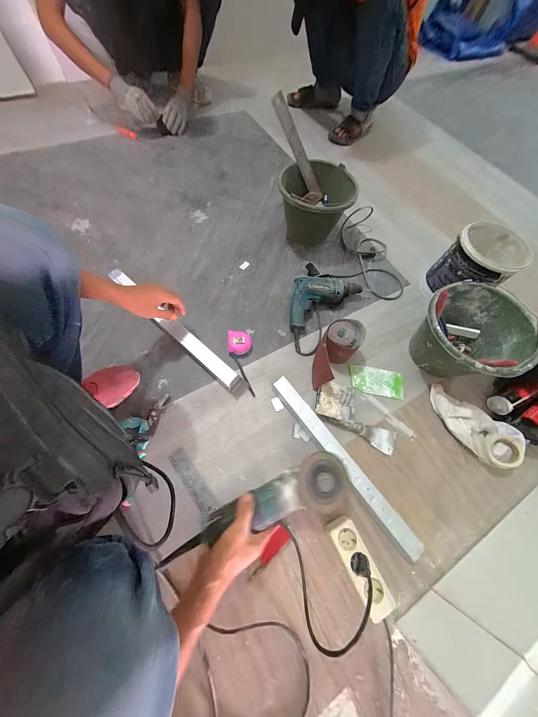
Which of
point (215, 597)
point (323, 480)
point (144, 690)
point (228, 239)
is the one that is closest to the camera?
point (144, 690)

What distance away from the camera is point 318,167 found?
0.72 m

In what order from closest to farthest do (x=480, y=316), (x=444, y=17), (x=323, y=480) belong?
(x=323, y=480) < (x=480, y=316) < (x=444, y=17)

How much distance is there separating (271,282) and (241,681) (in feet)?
2.90

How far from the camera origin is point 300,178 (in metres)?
0.76

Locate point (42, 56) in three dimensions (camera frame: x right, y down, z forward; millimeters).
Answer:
(-950, -1268, 957)

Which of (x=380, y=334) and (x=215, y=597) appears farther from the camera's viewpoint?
(x=380, y=334)

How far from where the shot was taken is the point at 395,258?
0.81 m

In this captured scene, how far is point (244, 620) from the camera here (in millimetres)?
419

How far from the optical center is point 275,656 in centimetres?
41.2

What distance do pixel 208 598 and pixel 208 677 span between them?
0.25 m

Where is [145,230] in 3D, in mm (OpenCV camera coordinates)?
(-456, -471, 840)

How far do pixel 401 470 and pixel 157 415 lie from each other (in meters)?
0.60

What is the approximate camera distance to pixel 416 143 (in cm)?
96.0

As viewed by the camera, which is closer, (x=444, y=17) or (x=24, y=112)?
(x=24, y=112)

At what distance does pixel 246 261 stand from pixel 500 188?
115.1 cm

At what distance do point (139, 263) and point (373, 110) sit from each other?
3.975 feet

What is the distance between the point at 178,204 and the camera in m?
0.85

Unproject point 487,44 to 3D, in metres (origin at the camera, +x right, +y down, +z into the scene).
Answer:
(1.348, -1.939, 1.407)

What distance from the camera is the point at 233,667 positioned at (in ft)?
1.33

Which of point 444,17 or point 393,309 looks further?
point 444,17

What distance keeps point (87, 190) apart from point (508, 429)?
152.7 centimetres

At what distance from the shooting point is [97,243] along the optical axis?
0.75 m
